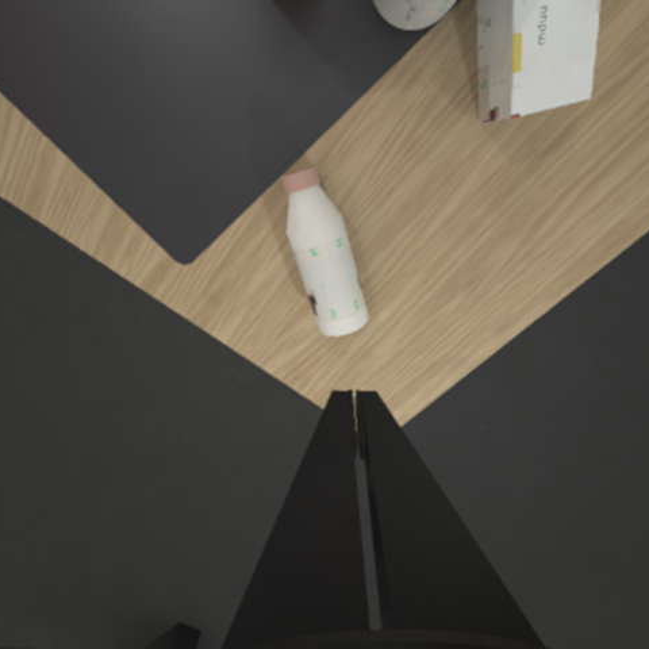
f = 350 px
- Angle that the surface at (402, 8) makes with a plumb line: 0°
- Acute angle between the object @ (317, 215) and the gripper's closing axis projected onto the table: 73°
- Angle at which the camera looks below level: 62°
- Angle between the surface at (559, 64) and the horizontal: 0°
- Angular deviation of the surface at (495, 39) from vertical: 0°
